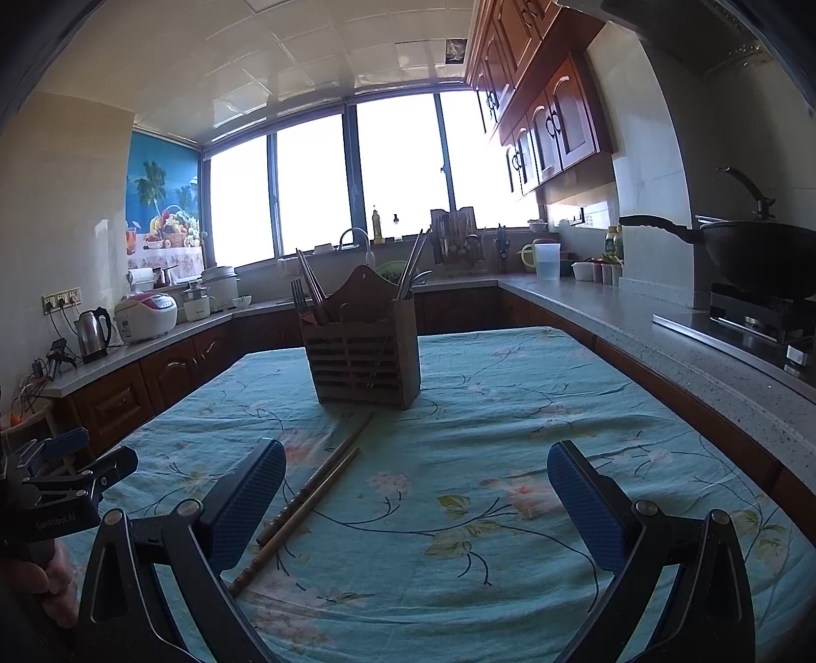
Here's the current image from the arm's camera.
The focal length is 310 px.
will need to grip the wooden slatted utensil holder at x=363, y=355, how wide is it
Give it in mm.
148mm or so.
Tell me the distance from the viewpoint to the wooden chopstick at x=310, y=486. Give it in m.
Around 0.238m.
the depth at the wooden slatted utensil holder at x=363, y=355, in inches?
It's 14.6in away.
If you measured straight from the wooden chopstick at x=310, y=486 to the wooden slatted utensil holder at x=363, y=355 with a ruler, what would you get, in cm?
Around 17.5cm, point to point.
